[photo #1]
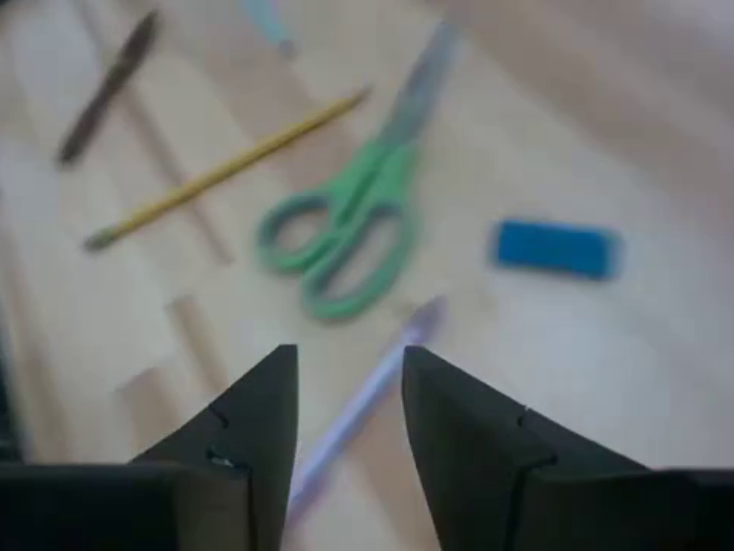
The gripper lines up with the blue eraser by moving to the right.
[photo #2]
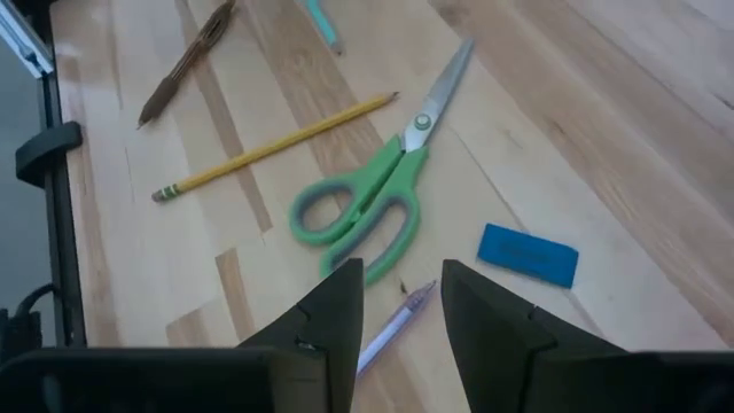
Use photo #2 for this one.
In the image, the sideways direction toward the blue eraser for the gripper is right.
